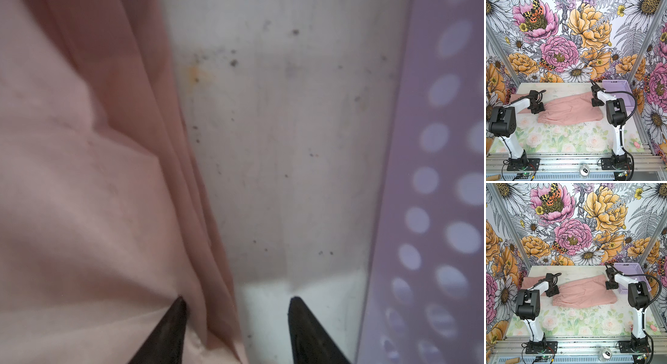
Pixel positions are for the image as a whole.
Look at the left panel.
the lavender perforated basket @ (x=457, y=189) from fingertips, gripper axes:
Right by 7.1 centimetres, then up by 5.9 centimetres, then back by 0.4 centimetres.
